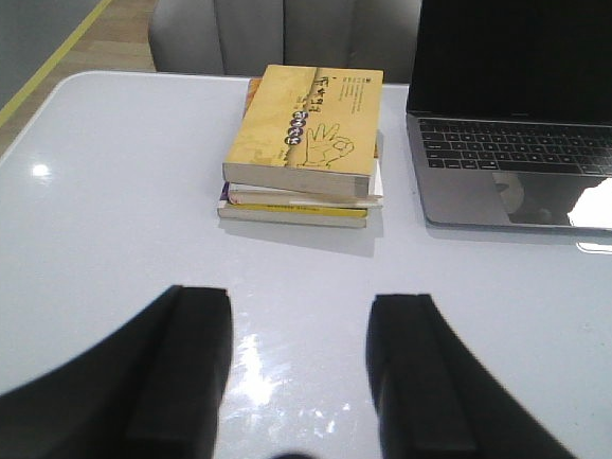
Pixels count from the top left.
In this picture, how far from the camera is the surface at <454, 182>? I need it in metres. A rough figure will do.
About 0.58 metres from the camera.
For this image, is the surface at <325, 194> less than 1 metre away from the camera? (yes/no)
yes
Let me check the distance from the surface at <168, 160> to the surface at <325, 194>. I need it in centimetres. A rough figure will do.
It comes to 21 centimetres.
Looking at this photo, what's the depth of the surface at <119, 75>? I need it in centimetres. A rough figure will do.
About 74 centimetres from the camera.
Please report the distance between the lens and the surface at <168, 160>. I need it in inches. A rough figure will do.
It's roughly 24 inches from the lens.
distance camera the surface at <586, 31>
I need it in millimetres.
Depth: 613 millimetres.
